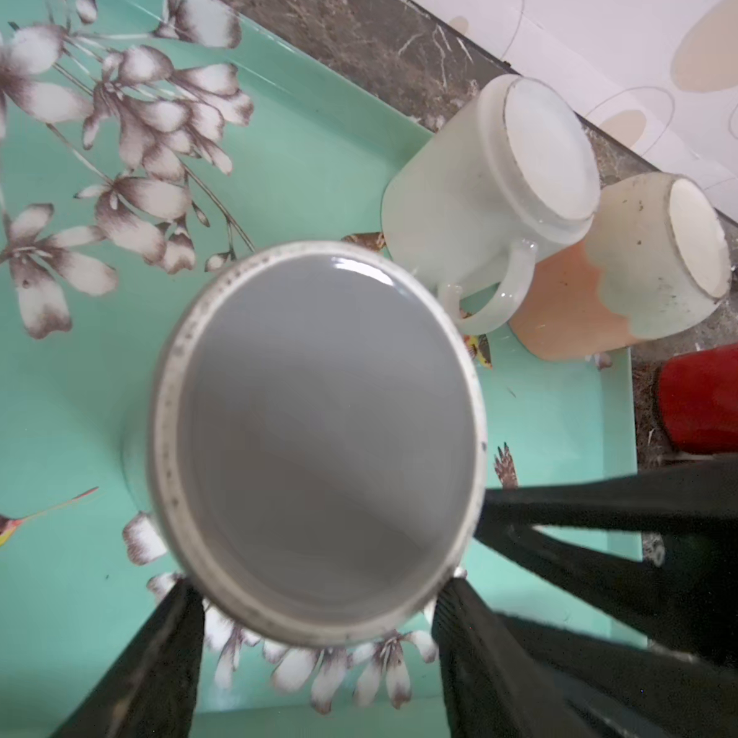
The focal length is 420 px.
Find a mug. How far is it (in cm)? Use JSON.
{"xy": [492, 199], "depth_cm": 18.6}
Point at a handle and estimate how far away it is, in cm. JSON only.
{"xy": [500, 308], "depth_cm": 19.7}
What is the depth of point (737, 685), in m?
0.07
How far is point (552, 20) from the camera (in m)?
0.35
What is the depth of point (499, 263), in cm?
20.5
